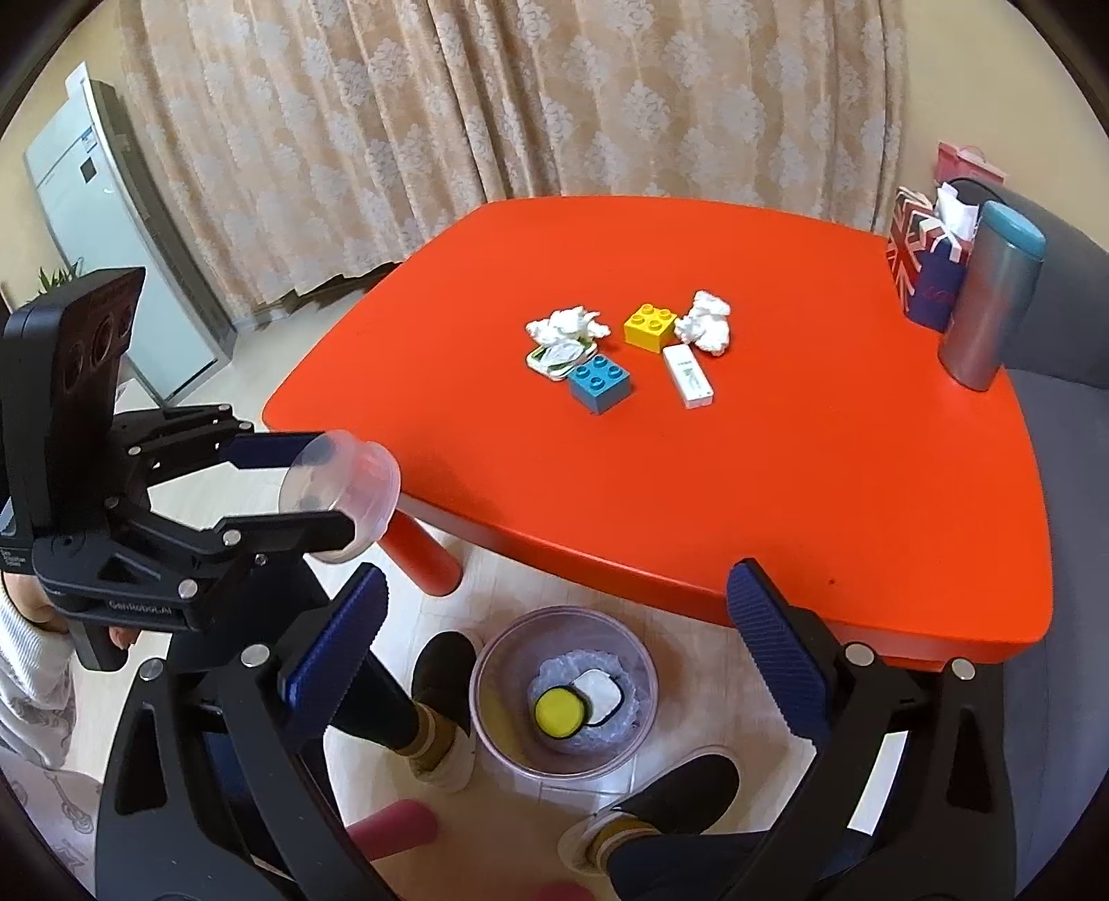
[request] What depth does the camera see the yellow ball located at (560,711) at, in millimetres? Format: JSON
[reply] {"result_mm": 501}
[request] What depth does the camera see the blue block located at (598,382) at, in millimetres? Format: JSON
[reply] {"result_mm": 277}
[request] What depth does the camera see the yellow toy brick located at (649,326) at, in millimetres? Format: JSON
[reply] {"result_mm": 308}
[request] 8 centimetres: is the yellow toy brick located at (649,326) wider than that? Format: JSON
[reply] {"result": false}
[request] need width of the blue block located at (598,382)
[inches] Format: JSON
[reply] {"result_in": 1.5}
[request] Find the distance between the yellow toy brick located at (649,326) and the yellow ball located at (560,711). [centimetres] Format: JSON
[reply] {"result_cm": 49.2}
